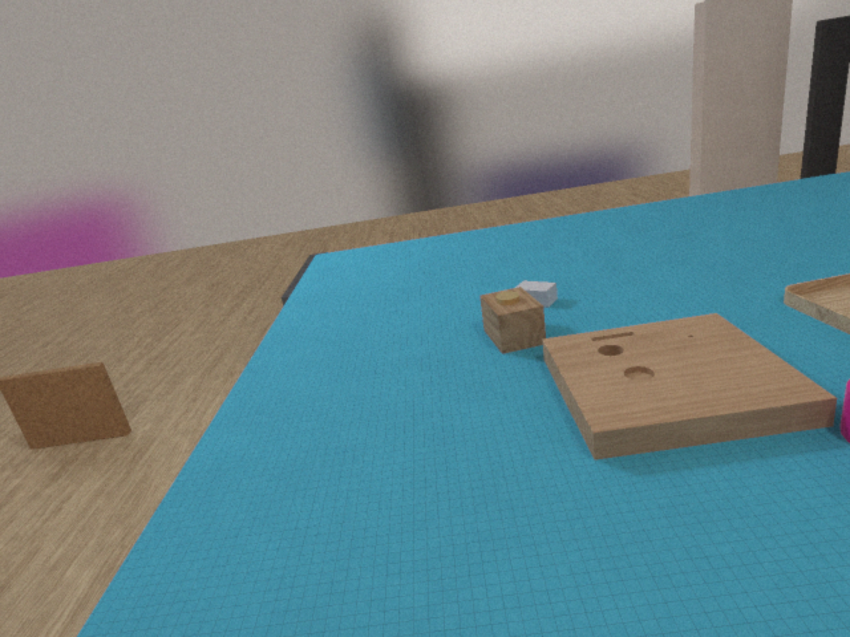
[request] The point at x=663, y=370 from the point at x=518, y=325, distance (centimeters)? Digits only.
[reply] 17
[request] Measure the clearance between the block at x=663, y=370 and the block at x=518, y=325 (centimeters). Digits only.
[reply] 4
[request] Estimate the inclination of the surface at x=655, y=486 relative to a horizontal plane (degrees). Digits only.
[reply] 0
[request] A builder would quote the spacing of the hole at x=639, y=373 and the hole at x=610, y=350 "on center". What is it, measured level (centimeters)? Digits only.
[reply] 5
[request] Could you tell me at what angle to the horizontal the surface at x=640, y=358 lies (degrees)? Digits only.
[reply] 0
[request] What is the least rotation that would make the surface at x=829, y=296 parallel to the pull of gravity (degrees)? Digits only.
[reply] 88
